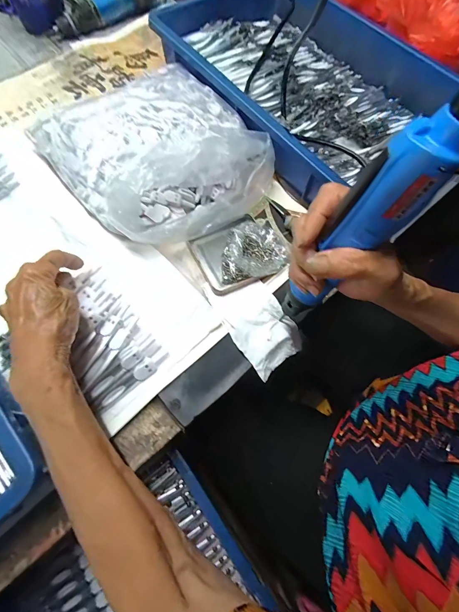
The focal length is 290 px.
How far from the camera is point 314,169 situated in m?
0.35

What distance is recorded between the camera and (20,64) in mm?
522

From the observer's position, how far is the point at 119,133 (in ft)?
1.23

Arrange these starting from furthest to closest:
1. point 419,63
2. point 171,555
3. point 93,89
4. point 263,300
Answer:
point 93,89 → point 419,63 → point 263,300 → point 171,555

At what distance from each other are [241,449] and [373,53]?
0.68 m

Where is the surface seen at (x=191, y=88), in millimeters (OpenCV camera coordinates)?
(-55, -311, 412)

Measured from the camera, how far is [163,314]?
335 millimetres

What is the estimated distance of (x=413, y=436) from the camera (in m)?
0.27

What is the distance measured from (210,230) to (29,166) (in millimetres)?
281

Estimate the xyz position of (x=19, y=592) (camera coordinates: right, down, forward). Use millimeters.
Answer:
(-261, 357, 358)

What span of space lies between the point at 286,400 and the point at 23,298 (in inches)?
15.65

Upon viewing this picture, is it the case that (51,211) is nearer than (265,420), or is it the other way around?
(51,211)

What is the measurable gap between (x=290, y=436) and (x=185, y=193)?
0.39 meters

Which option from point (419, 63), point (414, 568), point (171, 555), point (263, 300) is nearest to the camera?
point (414, 568)

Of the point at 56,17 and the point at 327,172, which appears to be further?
the point at 56,17

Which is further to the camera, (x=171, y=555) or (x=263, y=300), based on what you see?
(x=263, y=300)

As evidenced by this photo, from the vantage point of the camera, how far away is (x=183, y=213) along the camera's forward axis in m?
0.38

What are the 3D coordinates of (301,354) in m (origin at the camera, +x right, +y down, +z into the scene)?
(0.139, 0.095, 0.557)

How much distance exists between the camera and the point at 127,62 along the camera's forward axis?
0.52 m

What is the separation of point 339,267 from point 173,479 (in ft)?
1.31

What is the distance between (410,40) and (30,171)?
2.029 feet

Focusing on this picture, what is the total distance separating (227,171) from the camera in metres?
0.38

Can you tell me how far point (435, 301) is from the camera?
0.854ft
